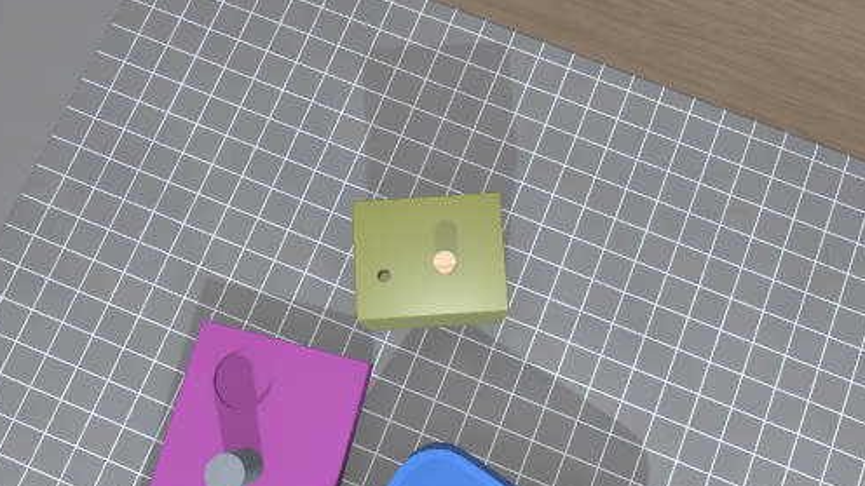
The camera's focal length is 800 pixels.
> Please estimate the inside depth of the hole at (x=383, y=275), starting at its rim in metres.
0.011
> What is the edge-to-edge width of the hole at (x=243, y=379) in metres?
0.030
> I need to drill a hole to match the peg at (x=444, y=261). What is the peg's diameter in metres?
0.010
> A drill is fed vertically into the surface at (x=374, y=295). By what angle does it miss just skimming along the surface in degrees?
90
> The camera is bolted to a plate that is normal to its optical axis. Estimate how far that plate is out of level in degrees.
11
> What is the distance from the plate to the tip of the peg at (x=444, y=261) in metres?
0.010
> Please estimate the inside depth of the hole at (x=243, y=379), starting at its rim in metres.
0.004
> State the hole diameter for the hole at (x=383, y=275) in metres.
0.006
